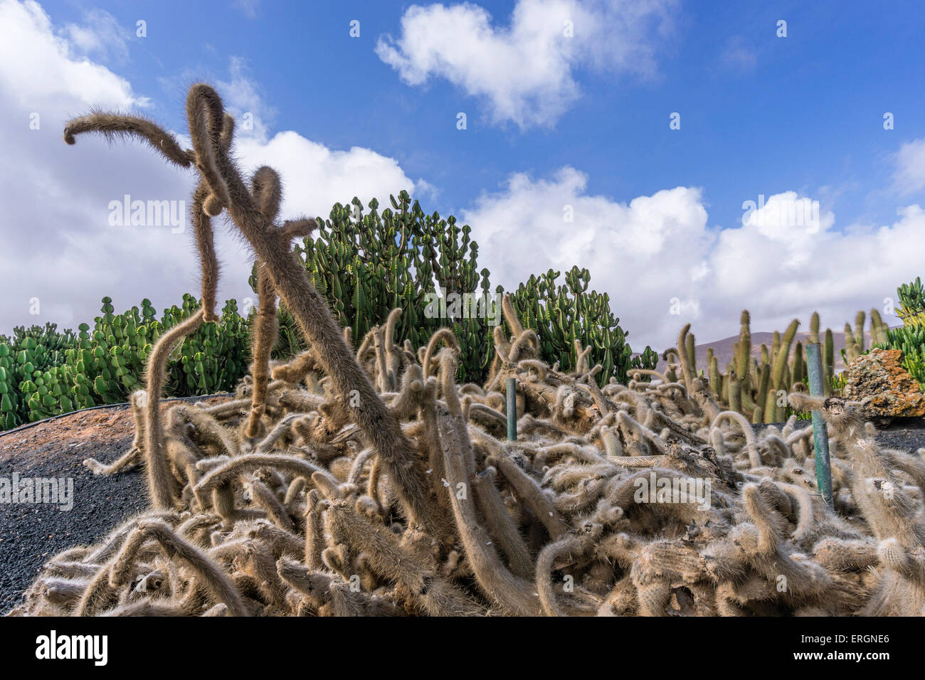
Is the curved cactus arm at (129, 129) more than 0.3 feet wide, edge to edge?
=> no
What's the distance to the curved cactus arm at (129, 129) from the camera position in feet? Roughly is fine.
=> approximately 6 feet
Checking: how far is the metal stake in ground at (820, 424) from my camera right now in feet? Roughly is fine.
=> approximately 7 feet
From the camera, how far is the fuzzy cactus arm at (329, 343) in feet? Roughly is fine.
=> approximately 6 feet
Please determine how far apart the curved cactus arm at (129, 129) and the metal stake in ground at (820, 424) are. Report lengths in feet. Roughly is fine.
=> approximately 8 feet
